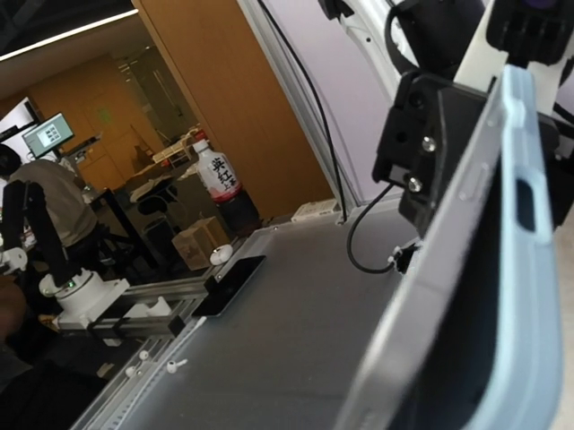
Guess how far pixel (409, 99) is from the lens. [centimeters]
About 21.0 centimeters.
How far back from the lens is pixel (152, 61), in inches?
About 203.1 inches.
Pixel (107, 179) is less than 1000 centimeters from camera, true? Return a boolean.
True
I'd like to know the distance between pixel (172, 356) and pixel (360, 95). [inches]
About 20.6 inches.
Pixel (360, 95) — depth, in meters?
About 0.748 meters.
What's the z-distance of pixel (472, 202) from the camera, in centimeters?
About 8.6 centimeters.
